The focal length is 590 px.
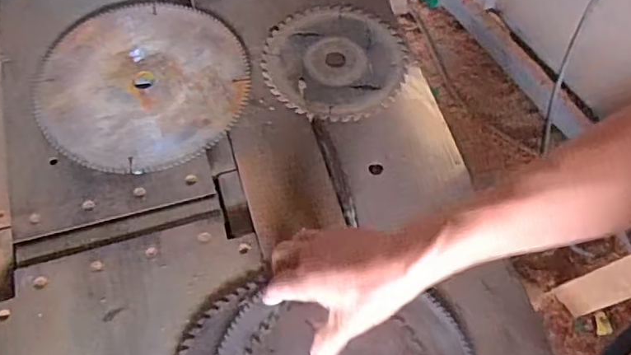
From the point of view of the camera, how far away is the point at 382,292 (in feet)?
1.500

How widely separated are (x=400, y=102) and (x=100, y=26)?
1.235 ft

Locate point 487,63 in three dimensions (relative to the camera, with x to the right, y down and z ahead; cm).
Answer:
(47.2, -31.2, 160.9)

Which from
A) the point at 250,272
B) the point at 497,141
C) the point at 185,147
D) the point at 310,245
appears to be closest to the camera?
the point at 310,245

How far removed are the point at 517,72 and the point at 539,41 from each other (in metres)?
0.188

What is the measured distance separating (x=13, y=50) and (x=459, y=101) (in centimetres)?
114.3

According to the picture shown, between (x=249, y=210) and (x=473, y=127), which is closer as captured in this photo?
(x=249, y=210)

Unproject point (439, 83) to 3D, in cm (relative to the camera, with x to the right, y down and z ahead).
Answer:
(33.9, -25.6, 160.3)

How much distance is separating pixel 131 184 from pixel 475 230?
0.375 m

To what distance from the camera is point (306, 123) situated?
0.667 meters

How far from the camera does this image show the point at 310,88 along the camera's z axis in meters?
0.692

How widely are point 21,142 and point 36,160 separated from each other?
0.030 metres

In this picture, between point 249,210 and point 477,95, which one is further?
point 477,95

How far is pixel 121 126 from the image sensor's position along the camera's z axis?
25.93 inches

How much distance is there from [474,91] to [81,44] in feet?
3.684

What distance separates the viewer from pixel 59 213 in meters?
0.610

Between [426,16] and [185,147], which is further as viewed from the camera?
[426,16]

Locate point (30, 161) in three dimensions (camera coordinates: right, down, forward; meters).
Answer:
(-0.304, -0.017, 0.634)

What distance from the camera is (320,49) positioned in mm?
719

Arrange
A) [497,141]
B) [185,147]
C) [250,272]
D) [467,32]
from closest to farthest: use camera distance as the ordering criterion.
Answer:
[250,272] → [185,147] → [497,141] → [467,32]

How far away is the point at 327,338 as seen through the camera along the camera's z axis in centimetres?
50.1

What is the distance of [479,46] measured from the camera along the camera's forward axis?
162.2cm

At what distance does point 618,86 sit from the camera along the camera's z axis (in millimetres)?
1163
